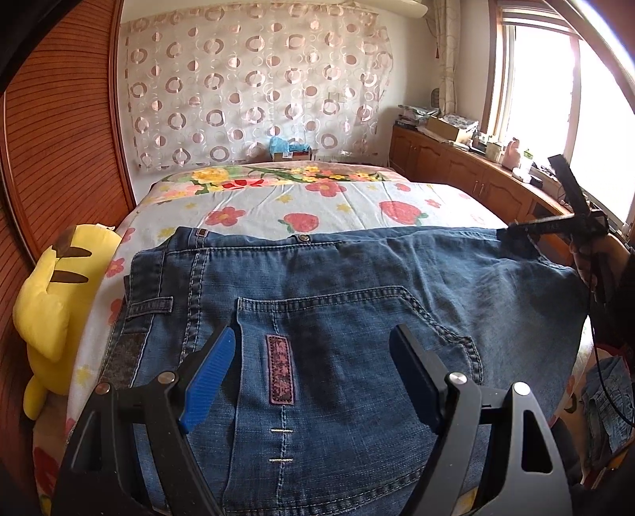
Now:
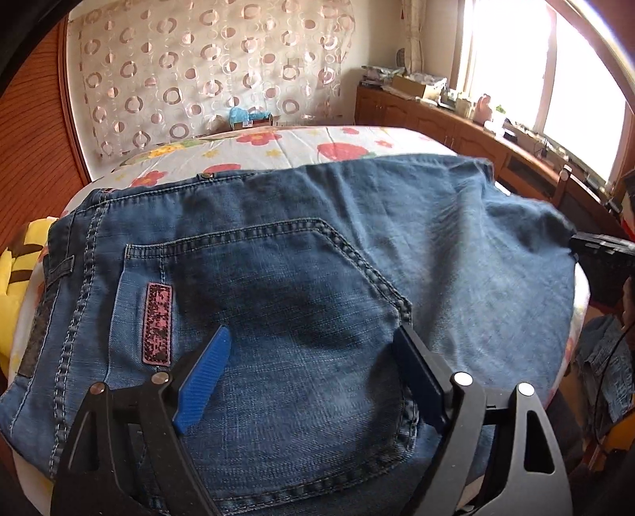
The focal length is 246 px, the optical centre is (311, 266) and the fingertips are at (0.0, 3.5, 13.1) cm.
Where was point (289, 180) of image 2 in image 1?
[377, 249]
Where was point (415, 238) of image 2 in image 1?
[465, 300]
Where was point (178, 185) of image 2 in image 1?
[279, 245]
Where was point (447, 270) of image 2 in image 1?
[492, 326]
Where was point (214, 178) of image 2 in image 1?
[310, 241]
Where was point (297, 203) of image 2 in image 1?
[385, 270]
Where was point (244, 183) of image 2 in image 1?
[338, 251]
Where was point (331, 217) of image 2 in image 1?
[410, 285]
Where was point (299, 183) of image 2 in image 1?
[384, 252]
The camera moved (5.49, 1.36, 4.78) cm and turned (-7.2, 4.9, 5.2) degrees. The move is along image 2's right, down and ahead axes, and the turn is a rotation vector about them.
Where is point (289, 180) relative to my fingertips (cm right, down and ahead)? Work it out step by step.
Same point in image 1: (377, 249)
Lens distortion: small
With the camera's turn undone = (377, 249) rotated by (7.2, -4.9, -5.2) degrees = (353, 213)
Parallax in x = 353 − 289 = 64 px
Pixels from centre = 353 − 311 = 42 px
Depth = (focal length × move right − pixels from centre × move ahead) ÷ parallax = (246 × 5.49 − 42 × 4.78) ÷ 64 = (1350.54 − 200.76) ÷ 64 = 1149.78 ÷ 64 = 18.0 cm
Right of the camera ≈ -1.7 cm
Down from the camera ≈ -6.6 cm
Offset = (right, down, depth) − fingertips = (-1.7, -6.6, 18.0) − (0.0, 3.5, 13.1) = (-1.7, -10.1, 4.9) cm
Would the fingertips close on that exact spot? no
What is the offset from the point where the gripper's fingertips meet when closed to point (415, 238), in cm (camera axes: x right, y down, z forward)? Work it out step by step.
Same point in image 1: (465, 300)
Lens distortion: too large to triangulate
Depth ≈ 15.9 cm
Right of the camera ≈ 7.2 cm
Down from the camera ≈ -1.9 cm
Offset = (right, down, depth) − fingertips = (7.2, -1.9, 15.9) − (0.0, 3.5, 13.1) = (7.2, -5.4, 2.8) cm
Would the fingertips close on that exact spot? no
